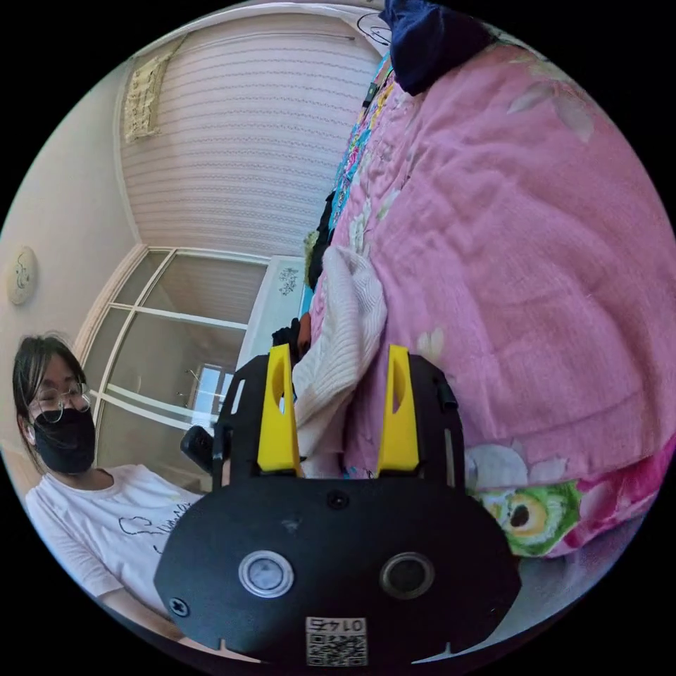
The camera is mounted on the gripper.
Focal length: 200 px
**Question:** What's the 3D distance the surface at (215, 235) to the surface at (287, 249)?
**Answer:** 0.91 metres

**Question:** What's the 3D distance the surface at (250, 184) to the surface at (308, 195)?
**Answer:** 0.59 metres

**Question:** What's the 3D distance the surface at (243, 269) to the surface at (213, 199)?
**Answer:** 0.89 metres

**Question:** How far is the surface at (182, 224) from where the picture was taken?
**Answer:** 1.64 metres

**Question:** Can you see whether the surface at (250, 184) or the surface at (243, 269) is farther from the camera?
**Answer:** the surface at (243, 269)

